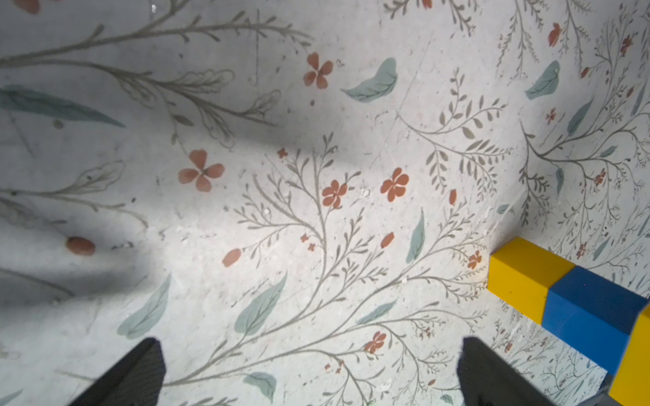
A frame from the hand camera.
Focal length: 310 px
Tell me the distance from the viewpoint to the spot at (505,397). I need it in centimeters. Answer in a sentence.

Its depth is about 8 centimetres.

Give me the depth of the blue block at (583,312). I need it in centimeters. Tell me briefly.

Depth: 19 centimetres.

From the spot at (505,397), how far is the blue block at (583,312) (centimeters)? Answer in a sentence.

I get 15 centimetres.

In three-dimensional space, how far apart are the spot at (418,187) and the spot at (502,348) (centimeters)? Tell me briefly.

Approximately 22 centimetres.

